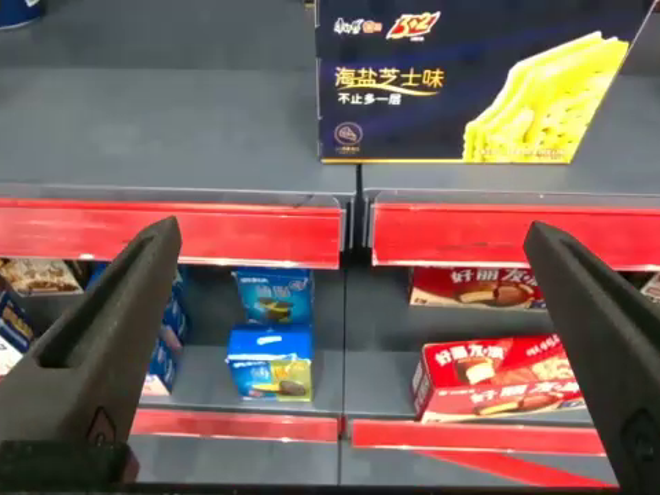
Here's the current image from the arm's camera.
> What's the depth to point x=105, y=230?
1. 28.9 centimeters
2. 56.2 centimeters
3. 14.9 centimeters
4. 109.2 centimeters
1.
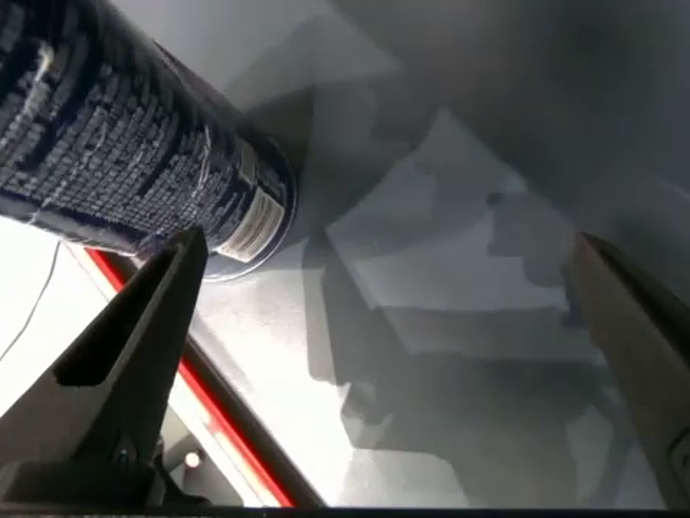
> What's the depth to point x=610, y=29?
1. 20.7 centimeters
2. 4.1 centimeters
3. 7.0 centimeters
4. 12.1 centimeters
1.
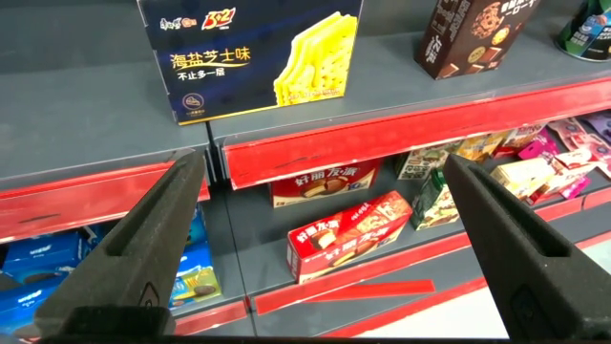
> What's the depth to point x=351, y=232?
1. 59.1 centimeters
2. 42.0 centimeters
1.
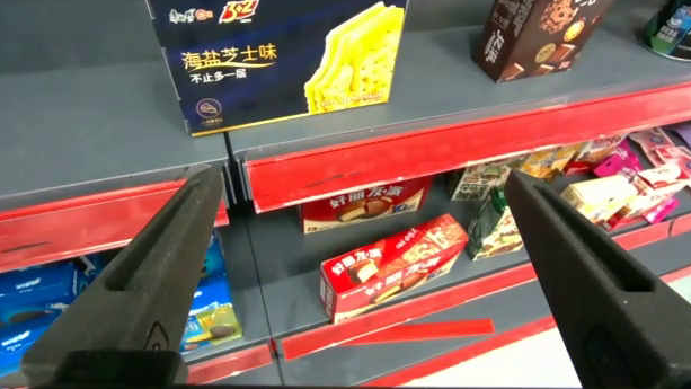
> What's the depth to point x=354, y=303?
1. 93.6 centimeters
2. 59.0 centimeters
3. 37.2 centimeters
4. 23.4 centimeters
2.
